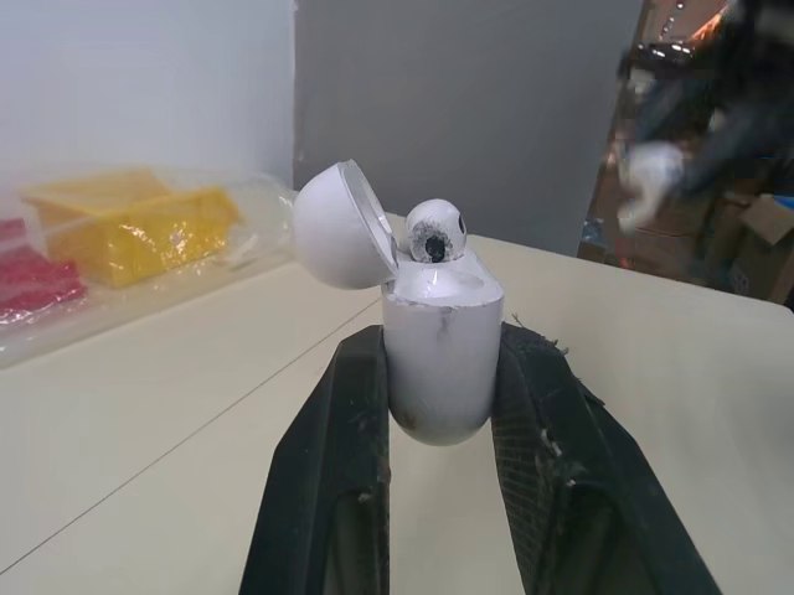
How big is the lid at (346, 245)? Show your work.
Physical size ≈ 1.9 cm
Endpoints: (313, 178), (367, 287)
Apparent size = √((367 - 313)² + (287 - 178)²) = 122 px
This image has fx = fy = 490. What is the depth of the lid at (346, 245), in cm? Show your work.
Distance from the camera = focal length × physical size / apparent size = 490 × 1.9 / 122 = 7.6 cm
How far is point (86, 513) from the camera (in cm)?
24.0
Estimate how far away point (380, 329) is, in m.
0.088
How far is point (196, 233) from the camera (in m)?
0.470
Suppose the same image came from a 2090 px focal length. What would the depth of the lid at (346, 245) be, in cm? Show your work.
Distance from the camera = focal length × physical size / apparent size = 2090 × 1.9 / 122 = 32.5 cm
